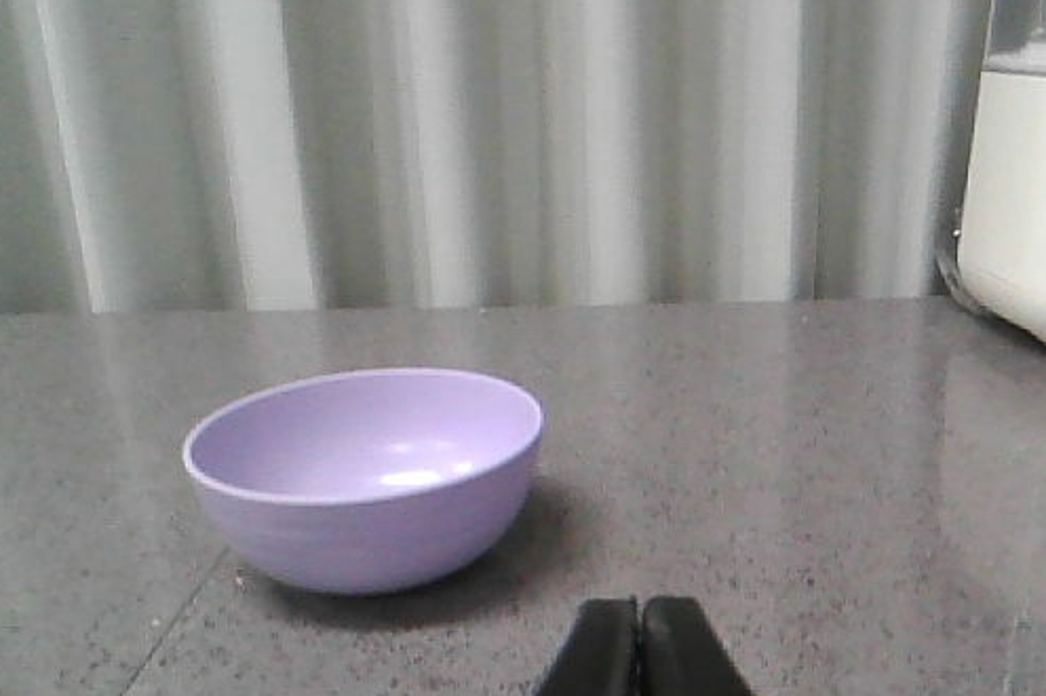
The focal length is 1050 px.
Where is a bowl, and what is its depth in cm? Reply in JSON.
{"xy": [405, 509], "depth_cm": 34.8}
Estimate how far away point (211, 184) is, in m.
0.79
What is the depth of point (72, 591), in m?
0.41
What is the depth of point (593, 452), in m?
0.53
